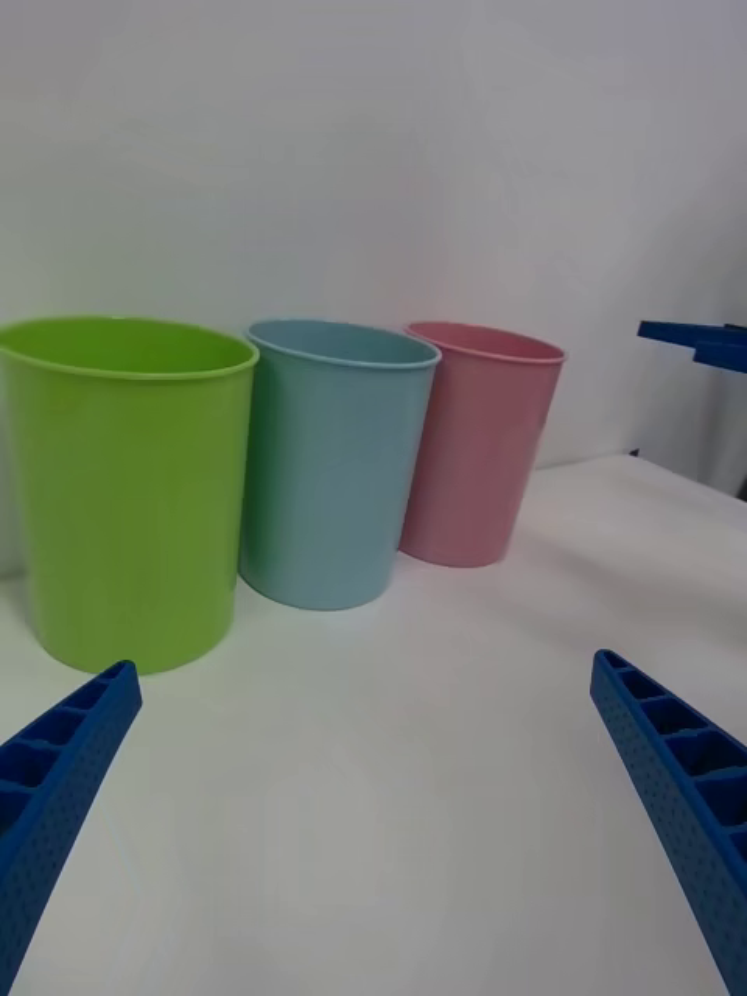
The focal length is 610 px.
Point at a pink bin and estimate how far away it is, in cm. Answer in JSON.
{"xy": [475, 442], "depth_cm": 57.1}
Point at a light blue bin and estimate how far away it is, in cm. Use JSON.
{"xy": [335, 469], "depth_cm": 47.6}
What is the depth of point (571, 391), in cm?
90.9
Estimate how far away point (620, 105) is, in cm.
72.4
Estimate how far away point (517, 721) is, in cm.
43.8
